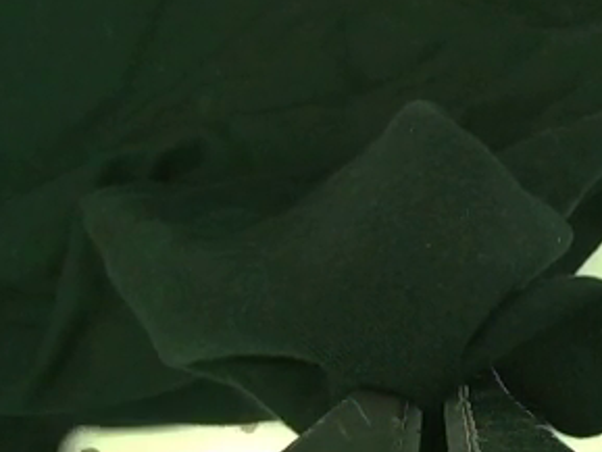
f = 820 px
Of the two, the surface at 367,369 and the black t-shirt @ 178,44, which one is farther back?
black t-shirt @ 178,44

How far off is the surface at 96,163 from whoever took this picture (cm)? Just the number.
35.1

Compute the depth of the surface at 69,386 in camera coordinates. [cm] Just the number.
33.8

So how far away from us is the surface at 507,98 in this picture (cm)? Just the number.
30.4

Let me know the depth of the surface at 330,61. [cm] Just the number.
34.8

